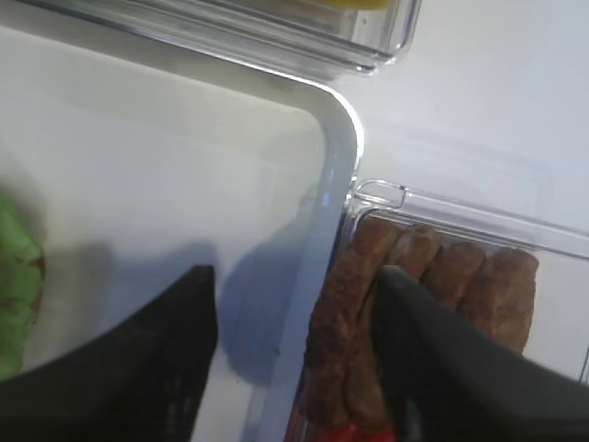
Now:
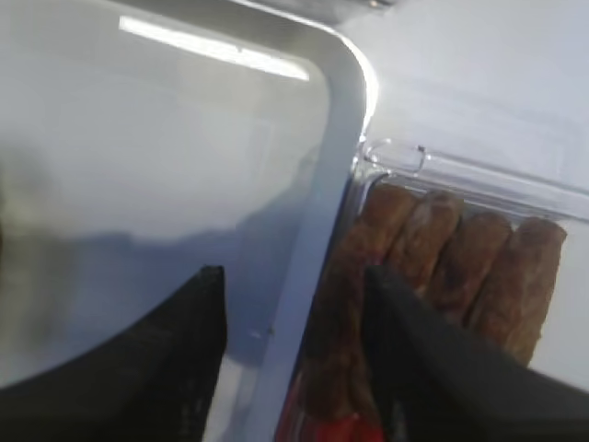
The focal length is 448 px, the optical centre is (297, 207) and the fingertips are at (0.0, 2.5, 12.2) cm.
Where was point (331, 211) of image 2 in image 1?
[330, 242]
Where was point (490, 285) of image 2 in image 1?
[465, 307]
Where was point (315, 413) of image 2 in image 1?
[315, 420]
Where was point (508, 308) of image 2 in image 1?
[480, 326]
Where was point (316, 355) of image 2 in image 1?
[313, 365]
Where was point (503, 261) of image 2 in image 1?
[476, 285]
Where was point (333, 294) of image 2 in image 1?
[327, 312]
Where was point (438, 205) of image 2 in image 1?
[418, 236]
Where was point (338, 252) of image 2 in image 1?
[331, 276]
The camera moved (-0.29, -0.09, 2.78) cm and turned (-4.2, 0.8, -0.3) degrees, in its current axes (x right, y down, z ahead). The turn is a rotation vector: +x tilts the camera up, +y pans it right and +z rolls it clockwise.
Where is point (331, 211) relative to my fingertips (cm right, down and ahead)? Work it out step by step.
Match in image 1: (330, 242)
Lens distortion: small
Corrected for the turn = (330, 242) rotated by (4.2, -0.8, 0.3) degrees = (324, 209)
Disparity in x = 324 - 331 = -7 px, too small to triangulate
Estimated depth ~ 19.6 cm
Right of the camera = (x - centre x) * depth / focal length = (331 - 297) * 19.6 / 448 = 1.5 cm
Down from the camera = (y - centre y) * depth / focal length = (211 - 207) * 19.6 / 448 = 0.2 cm
Offset = (right, down, depth) - fingertips = (1.5, 0.2, 19.6) - (0.0, 2.5, 12.2) = (1.5, -2.3, 7.4) cm
Between the fingers? no
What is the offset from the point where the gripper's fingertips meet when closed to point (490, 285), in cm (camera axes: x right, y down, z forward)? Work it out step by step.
Match in image 1: (465, 307)
Lens distortion: small
Corrected for the turn = (465, 307) rotated by (4.2, -0.8, 0.3) degrees = (455, 273)
Disparity in x = 455 - 490 = -35 px
Pixels from centre = 455 - 297 = 158 px
Depth = (focal length * move right - pixels from centre * move ahead) / disparity = (448 * (-0.29) - 158 * 2.78) / (-35) = (-129.92 - 439.24) / (-35) = -569.16 / (-35) = 16.3 cm
Right of the camera = (x - centre x) * depth / focal length = (490 - 297) * 16.3 / 448 = 7.0 cm
Down from the camera = (y - centre y) * depth / focal length = (285 - 207) * 16.3 / 448 = 2.8 cm
Offset = (right, down, depth) - fingertips = (7.0, 2.8, 16.3) - (0.0, 2.5, 12.2) = (7.0, 0.3, 4.1) cm
Between the fingers? no
